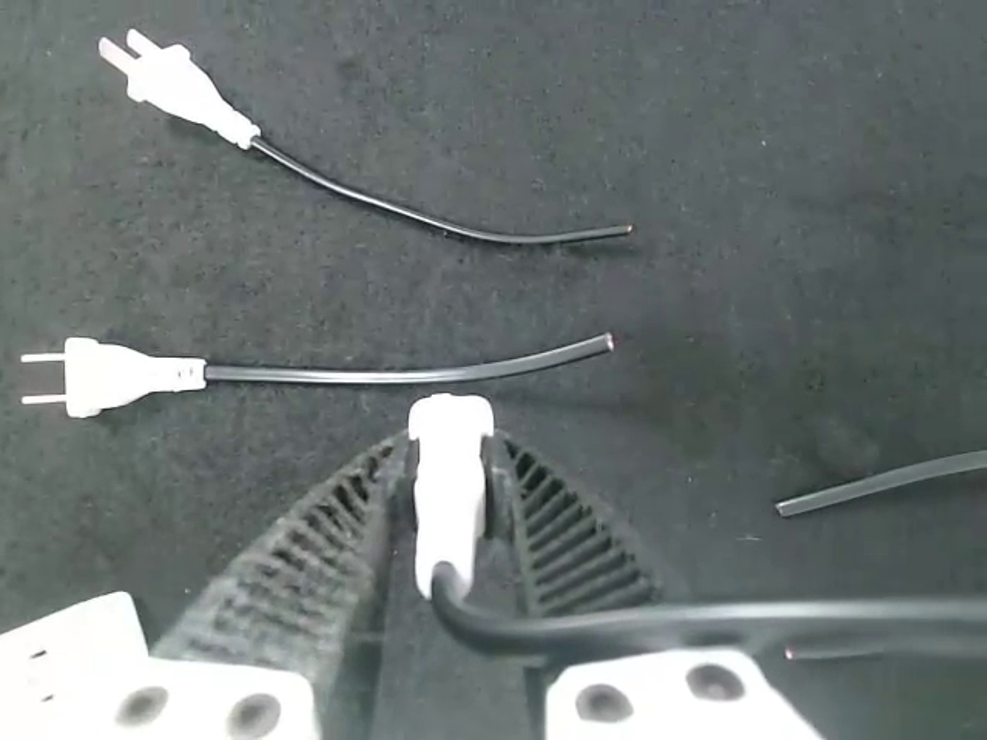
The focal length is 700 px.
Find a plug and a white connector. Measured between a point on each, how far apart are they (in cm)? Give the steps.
Plug: pixel (108, 376), depth: about 20.8 cm
White connector: pixel (165, 80), depth: about 22.4 cm
Gap across the image: about 9.4 cm
Depth gap = 22.4 - 20.8 = 1.6 cm
Total distance = sqrt(gap across the image^2 + depth gap^2) = sqrt(9.4^2 + 1.6^2) = 9.5 cm
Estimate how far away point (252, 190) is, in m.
0.23
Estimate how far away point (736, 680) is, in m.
0.08
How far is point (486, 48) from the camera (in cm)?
23.2
